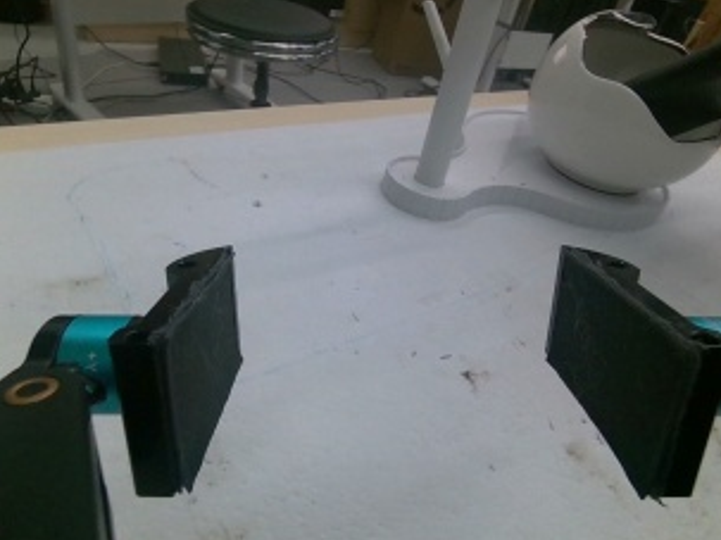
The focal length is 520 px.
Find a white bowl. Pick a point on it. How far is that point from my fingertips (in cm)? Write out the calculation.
Where the fingertips would meet: at (394, 312), depth: about 11.4 cm
White bowl: at (603, 141), depth: about 33.5 cm
Forward = object depth - fingertip depth = 33.5 - 11.4 = 22.1 cm
Right of the fingertips: about 15.5 cm
Down from the fingertips: about -9.7 cm
Total distance = sqrt(forward^2 + right^2 + down^2) = sqrt(22.1^2 + 15.5^2 + (-9.7)^2) = 28.7 cm
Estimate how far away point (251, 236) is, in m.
0.280
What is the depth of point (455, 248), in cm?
30.8
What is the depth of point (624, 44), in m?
0.376
